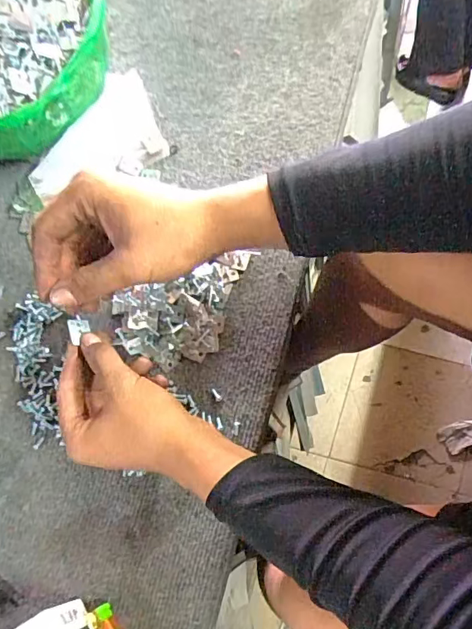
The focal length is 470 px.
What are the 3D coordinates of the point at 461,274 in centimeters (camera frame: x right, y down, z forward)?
(18.6, -2.5, 37.6)

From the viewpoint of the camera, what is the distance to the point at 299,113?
0.565m

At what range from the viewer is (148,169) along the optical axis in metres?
0.559

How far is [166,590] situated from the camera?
0.386 meters

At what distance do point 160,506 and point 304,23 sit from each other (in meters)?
0.540

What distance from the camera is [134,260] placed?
0.369 m

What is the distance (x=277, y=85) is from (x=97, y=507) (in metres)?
0.476

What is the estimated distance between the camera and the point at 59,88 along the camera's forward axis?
50.1 centimetres

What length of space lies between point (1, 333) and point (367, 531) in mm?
401

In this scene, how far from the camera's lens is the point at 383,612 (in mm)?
240

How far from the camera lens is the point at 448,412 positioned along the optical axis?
53.72 inches

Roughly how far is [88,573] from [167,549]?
0.241 ft

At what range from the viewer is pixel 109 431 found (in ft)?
1.136

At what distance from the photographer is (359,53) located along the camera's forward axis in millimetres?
589

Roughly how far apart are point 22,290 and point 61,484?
20.1cm

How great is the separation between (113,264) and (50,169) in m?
0.218

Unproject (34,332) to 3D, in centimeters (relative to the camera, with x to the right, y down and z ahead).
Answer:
(-18.5, 3.2, 50.2)

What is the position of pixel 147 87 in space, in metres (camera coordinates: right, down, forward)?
(-0.081, -0.220, 0.600)
